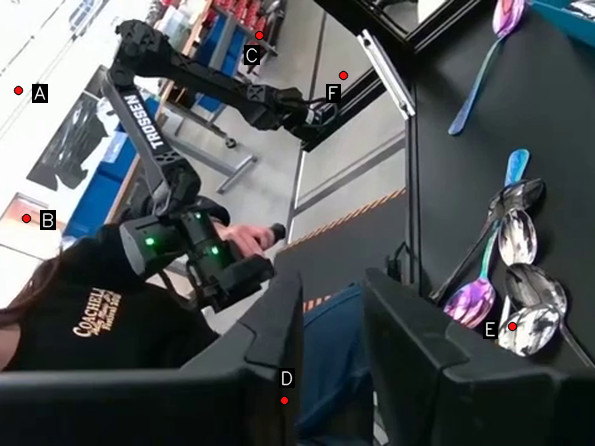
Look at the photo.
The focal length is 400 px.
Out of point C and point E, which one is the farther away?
Out of point C and point E, the one further from the camera is point C.

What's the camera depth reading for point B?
Point B sits 11.2 feet from the camera.

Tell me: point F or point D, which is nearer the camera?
Point F and point D differ in depth, and the closer of them is point D.

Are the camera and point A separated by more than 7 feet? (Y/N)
Y

